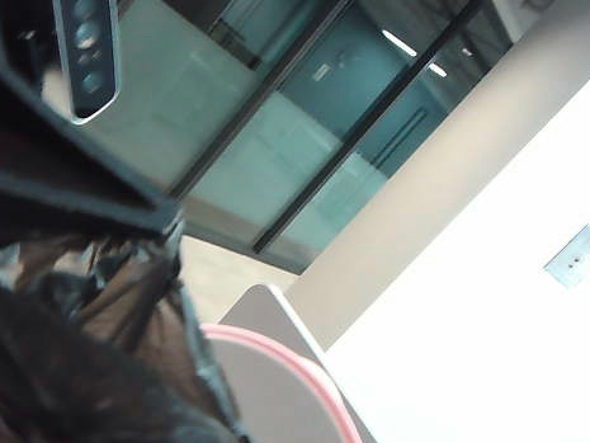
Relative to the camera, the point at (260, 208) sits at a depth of 4.29 m.
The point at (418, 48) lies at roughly 4.28 m from the camera.
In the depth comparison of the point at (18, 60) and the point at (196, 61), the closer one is the point at (18, 60).
